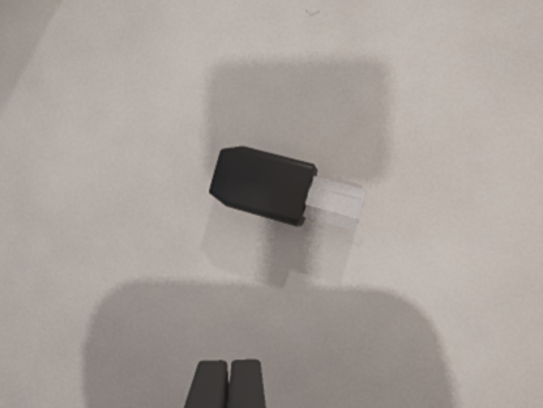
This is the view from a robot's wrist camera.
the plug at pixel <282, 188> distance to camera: 117 millimeters
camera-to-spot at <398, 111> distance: 124 millimeters
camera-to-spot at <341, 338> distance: 124 millimeters
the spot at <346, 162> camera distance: 126 millimeters
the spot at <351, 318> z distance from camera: 124 millimeters
